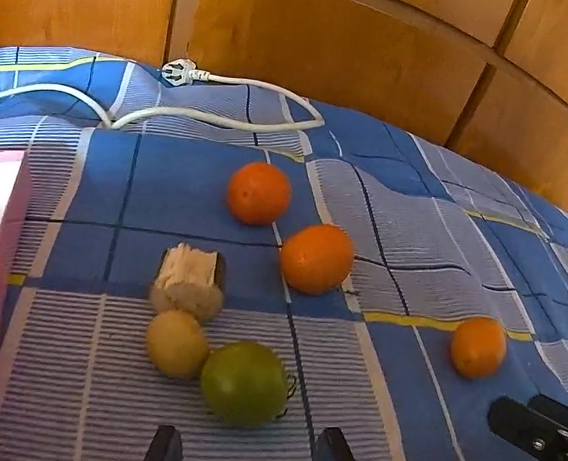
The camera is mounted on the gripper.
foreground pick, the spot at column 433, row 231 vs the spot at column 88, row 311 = spot at column 88, row 311
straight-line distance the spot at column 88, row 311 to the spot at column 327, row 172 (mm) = 216
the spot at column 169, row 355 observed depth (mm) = 141
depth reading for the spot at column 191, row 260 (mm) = 168
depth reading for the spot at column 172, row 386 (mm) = 145
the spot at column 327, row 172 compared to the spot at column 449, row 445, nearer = spot at column 449, row 445
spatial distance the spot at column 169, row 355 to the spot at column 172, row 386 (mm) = 15
